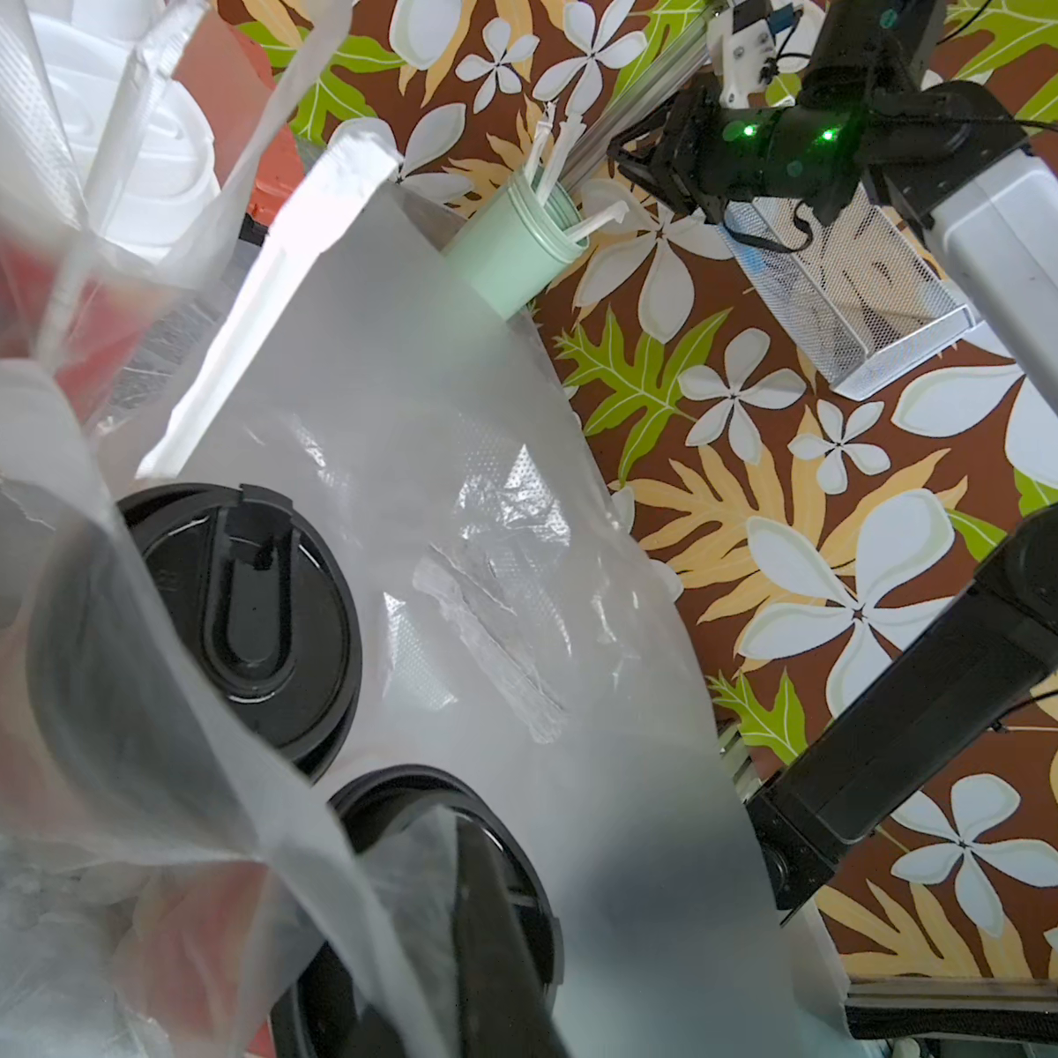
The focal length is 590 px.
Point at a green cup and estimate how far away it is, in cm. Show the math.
Location: (513, 251)
Edge pixels: (473, 288), (567, 193)
Span in the image = √((567 - 473)² + (288 - 193)²) = 134 px
Real span ≈ 14.6 cm
Distance from the camera = focal length · real span / span in the image = 590 · 14.6 / 134 = 64.3 cm
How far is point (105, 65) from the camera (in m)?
0.201
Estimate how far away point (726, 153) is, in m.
0.450
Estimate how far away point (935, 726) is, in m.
0.362
